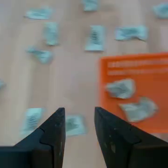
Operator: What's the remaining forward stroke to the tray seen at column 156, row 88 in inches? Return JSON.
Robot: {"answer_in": 5.5}
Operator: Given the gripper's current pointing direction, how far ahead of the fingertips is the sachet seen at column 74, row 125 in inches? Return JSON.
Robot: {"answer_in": 4.9}
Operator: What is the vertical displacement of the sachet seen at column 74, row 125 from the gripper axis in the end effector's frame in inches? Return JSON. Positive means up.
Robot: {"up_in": -3.9}
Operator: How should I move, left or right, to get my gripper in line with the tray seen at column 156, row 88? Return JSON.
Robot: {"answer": "right"}
